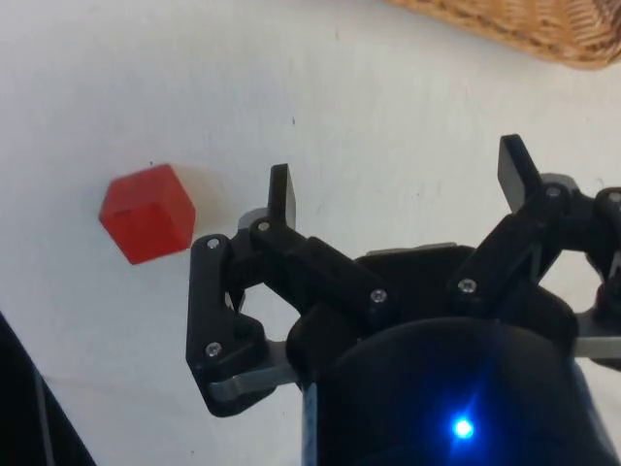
**What's the camera's distance to the spot at x=421, y=70? Answer in centimetres. Leave out the unit.**
41.4

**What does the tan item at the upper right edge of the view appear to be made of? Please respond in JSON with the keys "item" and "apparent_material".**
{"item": "tan item at the upper right edge", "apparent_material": "woven wicker"}

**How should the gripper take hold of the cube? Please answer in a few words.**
Grasp it gently by opposite sides.

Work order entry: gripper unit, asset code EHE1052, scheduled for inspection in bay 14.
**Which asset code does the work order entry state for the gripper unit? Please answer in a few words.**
Asset code EHE1052.

**Tell me how much more distant the red block @ x=147, y=213 is than the wicker basket @ x=543, y=34. Answer in centimetres. Leave out the unit.**
6.9

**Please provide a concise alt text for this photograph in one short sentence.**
A black robotic gripper is open above a pale surface, with a small cube to its left and part of a woven item at the upper right.

